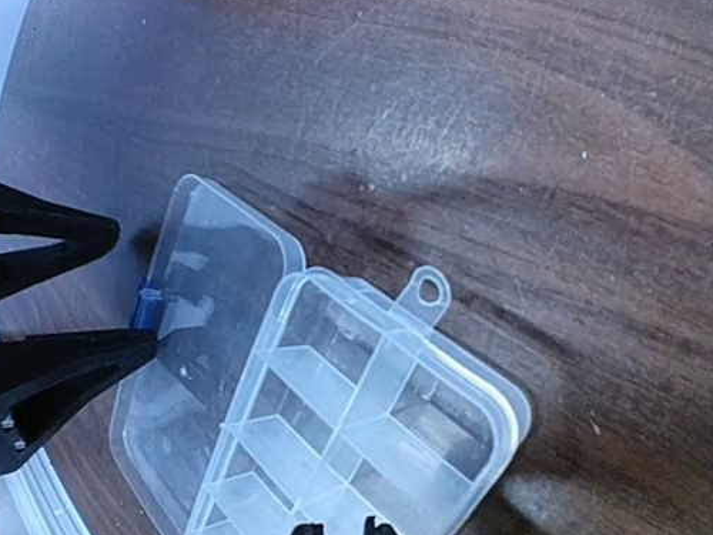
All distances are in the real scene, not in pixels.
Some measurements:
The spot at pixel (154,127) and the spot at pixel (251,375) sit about 119 mm from each other.
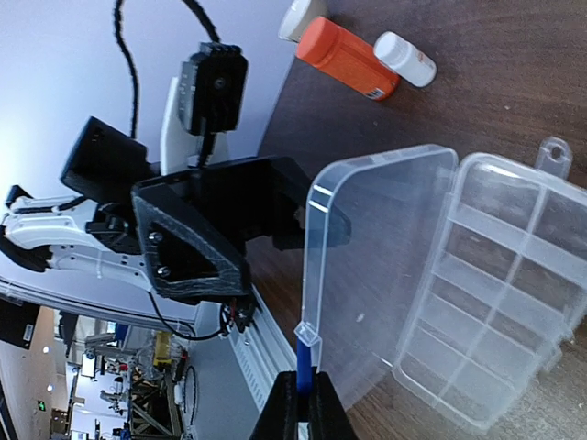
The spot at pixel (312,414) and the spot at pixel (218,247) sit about 83 mm from each other.
